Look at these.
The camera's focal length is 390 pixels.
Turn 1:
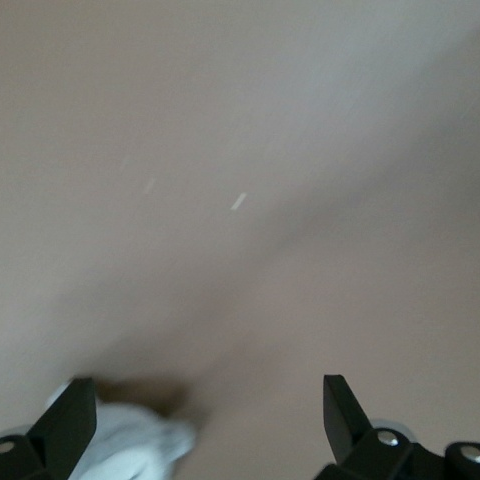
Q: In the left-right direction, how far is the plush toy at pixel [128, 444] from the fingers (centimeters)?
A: 6.9 cm to the left, more or less.
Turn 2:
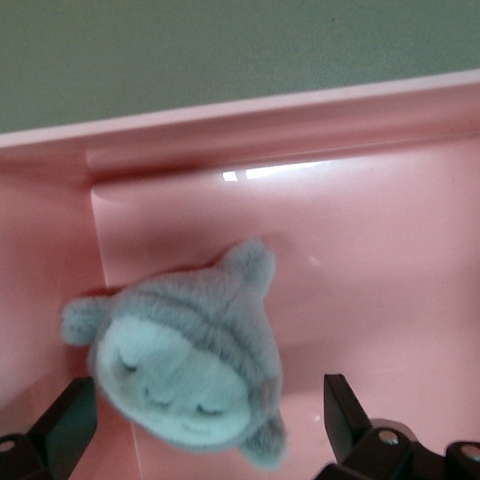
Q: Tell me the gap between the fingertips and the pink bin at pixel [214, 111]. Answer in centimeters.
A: It's 11.1 cm.
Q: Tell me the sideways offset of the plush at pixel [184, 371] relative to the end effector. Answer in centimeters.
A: 0.8 cm to the left, more or less.
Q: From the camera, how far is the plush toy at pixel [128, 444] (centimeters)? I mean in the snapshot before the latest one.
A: It's roughly 29.0 cm from the lens.
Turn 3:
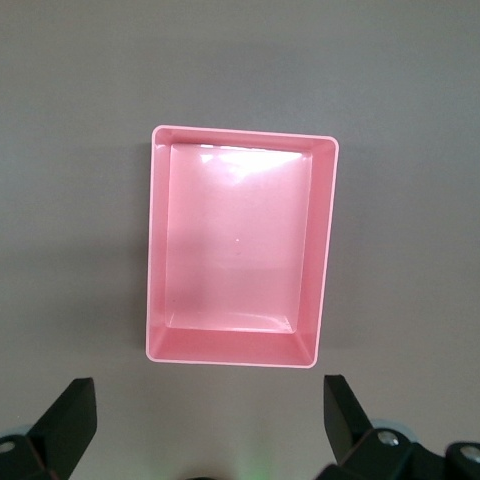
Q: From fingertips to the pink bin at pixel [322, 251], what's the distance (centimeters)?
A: 39.5 cm from the fingertips.
